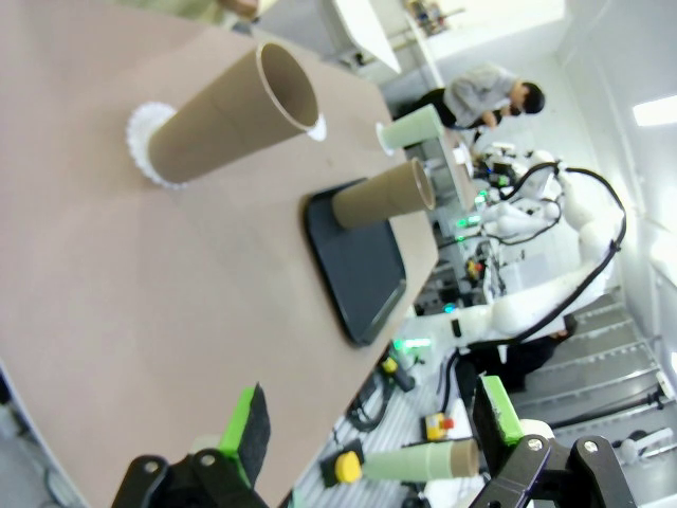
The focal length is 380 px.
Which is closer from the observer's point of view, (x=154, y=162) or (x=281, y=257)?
(x=154, y=162)

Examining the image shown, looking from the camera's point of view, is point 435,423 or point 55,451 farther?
point 435,423

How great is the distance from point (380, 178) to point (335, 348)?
27.6 cm

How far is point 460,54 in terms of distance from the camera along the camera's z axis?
11.583 ft

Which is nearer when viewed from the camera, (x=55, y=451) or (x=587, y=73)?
(x=55, y=451)

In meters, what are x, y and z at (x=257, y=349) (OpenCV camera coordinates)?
(-0.090, 0.100, 0.418)

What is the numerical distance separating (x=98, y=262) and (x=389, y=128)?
0.883 meters

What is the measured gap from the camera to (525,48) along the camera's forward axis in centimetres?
361.2

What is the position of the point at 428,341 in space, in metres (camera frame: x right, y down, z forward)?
(0.270, 0.241, 1.106)

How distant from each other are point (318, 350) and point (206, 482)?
0.446 meters

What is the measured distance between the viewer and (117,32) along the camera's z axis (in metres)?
0.323

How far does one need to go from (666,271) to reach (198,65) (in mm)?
4164

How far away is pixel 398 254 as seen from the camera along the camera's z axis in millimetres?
861

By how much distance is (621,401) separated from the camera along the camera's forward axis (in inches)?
119.47

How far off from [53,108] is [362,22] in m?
1.363

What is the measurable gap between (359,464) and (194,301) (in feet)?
1.963

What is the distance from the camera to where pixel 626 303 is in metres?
3.997

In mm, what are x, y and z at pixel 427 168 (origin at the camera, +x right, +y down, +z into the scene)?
(587, -597, 2426)

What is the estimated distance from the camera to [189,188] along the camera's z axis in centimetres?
38.6

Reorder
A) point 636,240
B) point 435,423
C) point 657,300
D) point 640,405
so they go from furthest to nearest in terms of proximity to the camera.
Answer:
point 636,240 → point 657,300 → point 640,405 → point 435,423

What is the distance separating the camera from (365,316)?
2.170 ft

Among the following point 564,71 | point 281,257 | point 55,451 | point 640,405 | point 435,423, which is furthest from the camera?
point 564,71

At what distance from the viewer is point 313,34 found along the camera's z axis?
1.373m
